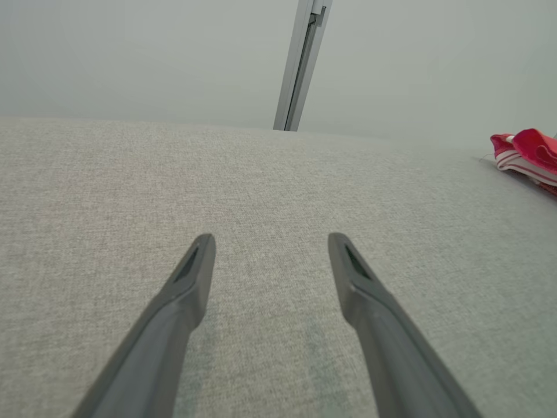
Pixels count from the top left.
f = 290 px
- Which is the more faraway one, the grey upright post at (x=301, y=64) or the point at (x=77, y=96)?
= grey upright post at (x=301, y=64)
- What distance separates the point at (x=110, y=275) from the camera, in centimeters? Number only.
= 13.3
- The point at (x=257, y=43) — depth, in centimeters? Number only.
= 51.6
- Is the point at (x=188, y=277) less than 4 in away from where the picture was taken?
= Yes.
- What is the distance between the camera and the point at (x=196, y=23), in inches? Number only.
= 18.4
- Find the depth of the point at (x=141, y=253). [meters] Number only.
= 0.146
